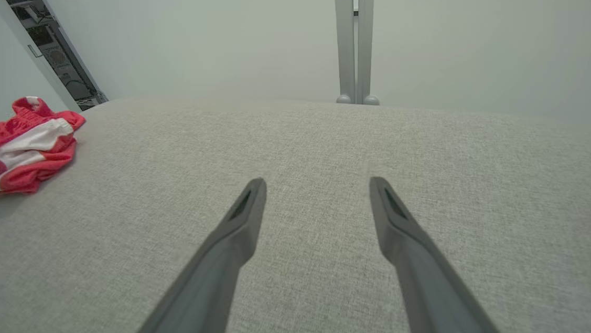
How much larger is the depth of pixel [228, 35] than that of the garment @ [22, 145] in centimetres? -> ~38.2 centimetres
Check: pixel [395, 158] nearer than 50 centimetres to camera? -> Yep
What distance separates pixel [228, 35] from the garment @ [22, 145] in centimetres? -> ~52.2 centimetres
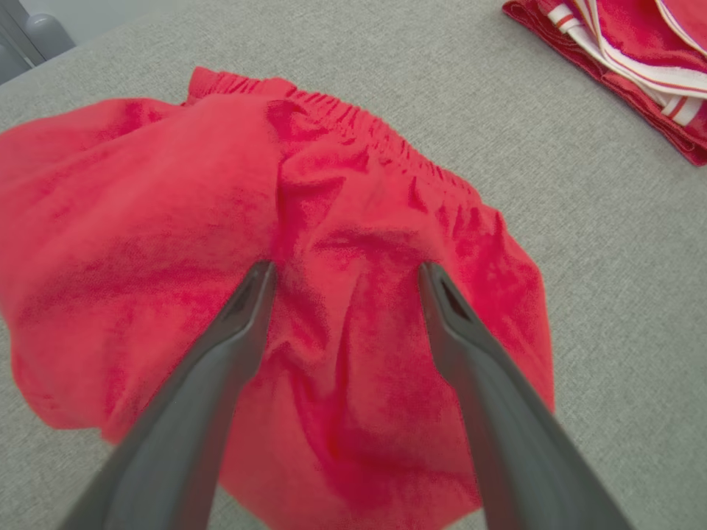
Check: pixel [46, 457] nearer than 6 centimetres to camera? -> Nope
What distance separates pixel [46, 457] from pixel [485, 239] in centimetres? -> ~19.7 centimetres
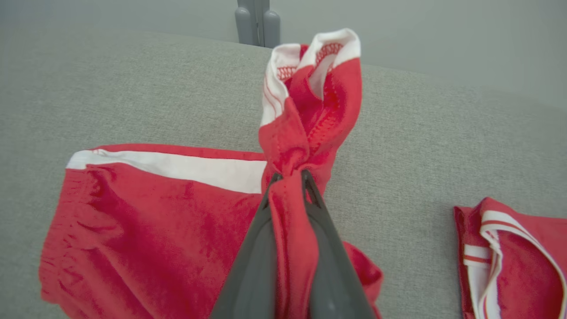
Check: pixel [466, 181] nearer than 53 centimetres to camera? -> Yep
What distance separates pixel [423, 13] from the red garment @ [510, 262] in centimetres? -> ~49.6 centimetres
